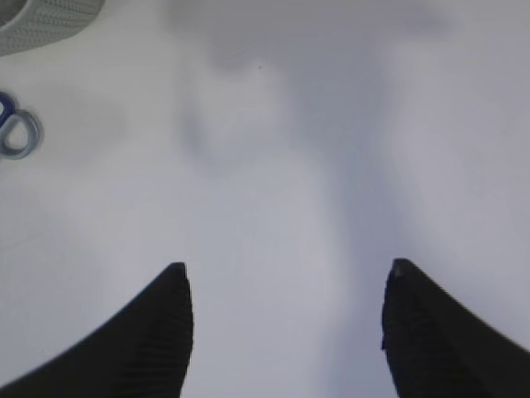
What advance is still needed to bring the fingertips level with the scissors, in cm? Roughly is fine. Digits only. 21
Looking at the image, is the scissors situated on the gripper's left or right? left
